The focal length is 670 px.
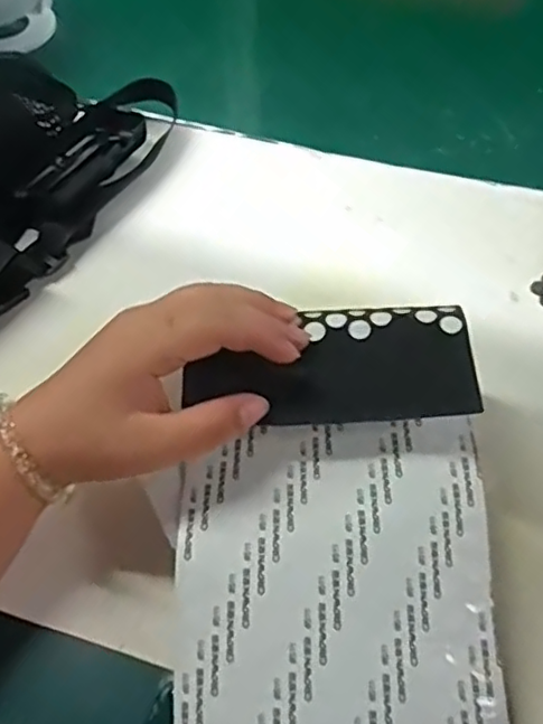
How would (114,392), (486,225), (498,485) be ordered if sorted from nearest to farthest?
1. (114,392)
2. (498,485)
3. (486,225)

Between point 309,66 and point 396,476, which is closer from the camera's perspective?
point 396,476

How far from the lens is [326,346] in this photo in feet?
1.037

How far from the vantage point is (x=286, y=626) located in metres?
0.283

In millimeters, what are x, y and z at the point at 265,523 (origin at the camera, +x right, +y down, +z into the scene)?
(-2, 69, 298)

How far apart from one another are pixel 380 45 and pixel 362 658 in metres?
0.808

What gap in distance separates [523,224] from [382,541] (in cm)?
25.1

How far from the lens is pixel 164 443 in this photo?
0.282 m

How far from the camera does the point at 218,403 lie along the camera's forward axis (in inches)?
11.40

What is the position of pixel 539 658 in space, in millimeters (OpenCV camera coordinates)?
(116, 128, 302)

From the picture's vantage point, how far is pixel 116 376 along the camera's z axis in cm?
28.0

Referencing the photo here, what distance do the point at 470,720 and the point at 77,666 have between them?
181 mm

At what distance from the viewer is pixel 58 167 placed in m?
0.463

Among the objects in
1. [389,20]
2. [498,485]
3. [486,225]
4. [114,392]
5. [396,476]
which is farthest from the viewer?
[389,20]

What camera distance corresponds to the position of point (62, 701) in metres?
0.331

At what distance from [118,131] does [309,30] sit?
0.508 meters

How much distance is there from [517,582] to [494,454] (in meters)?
0.062

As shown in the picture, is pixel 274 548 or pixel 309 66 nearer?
pixel 274 548

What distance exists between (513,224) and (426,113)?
523 millimetres

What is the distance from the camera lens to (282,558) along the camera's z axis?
29.1cm

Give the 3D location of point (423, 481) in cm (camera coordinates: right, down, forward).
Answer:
(6.9, 5.3, 30.7)

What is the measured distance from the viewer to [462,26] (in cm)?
80.6

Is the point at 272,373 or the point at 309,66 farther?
the point at 309,66
